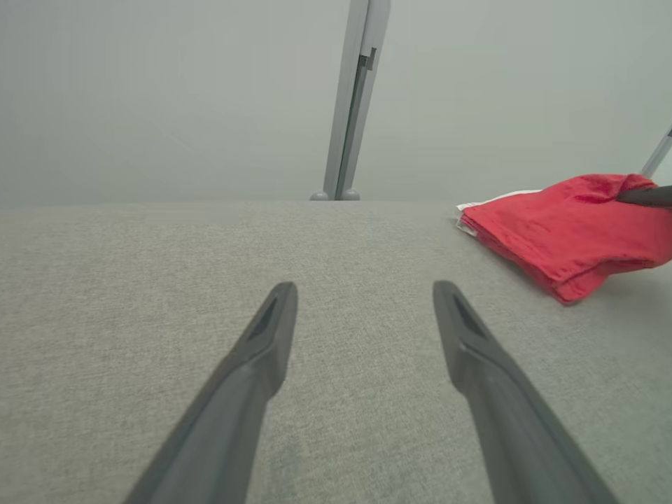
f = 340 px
Operator: camera to the grey post at pixel [353, 99] distance pls
Robot: About 632 millimeters
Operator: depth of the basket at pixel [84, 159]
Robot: The camera can't see the basket from here.
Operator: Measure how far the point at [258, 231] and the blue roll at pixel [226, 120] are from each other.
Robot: I can't answer that: there isn't a blue roll in the photo.
